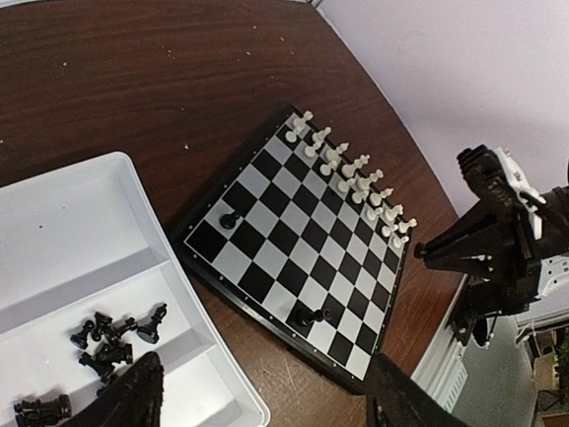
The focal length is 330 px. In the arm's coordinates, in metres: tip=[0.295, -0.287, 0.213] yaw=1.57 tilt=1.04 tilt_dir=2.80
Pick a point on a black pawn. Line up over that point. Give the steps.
Black pawn: pixel (147, 332)
Where the gripper would land: (145, 366)
Error right in the picture ~ -0.005 m
Error up in the picture ~ 0.028 m
Picture right, in the arm's axes = (cos(yaw), sin(yaw)) = (cos(1.57), sin(1.57)) = (0.001, 1.000)
Picture up, in the arm's axes = (-sin(yaw), cos(yaw)) = (-1.000, 0.001)
Move = error right * picture right + error up * picture up = -0.005 * (0.001, 1.000) + 0.028 * (-1.000, 0.001) = (-0.028, -0.005) m
New position = tip + move = (0.295, -0.287) + (-0.028, -0.005) = (0.267, -0.292) m
Distance to move = sqrt((-0.028)**2 + (-0.005)**2) = 0.028 m
Lined up before moving (within 0.02 m)? 0.028 >= 0.02, so no
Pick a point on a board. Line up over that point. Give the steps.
Board: pixel (305, 249)
Where the gripper would land: (145, 366)
Error right in the picture ~ 0.157 m
Error up in the picture ~ 0.136 m
Picture right, in the arm's axes = (cos(yaw), sin(yaw)) = (cos(1.57), sin(1.57)) = (0.001, 1.000)
Picture up, in the arm's axes = (-sin(yaw), cos(yaw)) = (-1.000, 0.001)
Move = error right * picture right + error up * picture up = 0.157 * (0.001, 1.000) + 0.136 * (-1.000, 0.001) = (-0.136, 0.157) m
New position = tip + move = (0.295, -0.287) + (-0.136, 0.157) = (0.159, -0.130) m
Distance to move = sqrt((-0.136)**2 + 0.157**2) = 0.208 m
Lined up before moving (within 0.02 m)? 0.208 >= 0.02, so no
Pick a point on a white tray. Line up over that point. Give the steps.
White tray: pixel (61, 245)
Where the gripper would land: (145, 366)
Error right in the picture ~ -0.089 m
Error up in the picture ~ 0.088 m
Picture right, in the arm's axes = (cos(yaw), sin(yaw)) = (cos(1.57), sin(1.57)) = (0.001, 1.000)
Picture up, in the arm's axes = (-sin(yaw), cos(yaw)) = (-1.000, 0.001)
Move = error right * picture right + error up * picture up = -0.089 * (0.001, 1.000) + 0.088 * (-1.000, 0.001) = (-0.088, -0.089) m
New position = tip + move = (0.295, -0.287) + (-0.088, -0.089) = (0.207, -0.376) m
Distance to move = sqrt((-0.088)**2 + (-0.089)**2) = 0.125 m
Lined up before moving (within 0.02 m)? 0.125 >= 0.02, so no
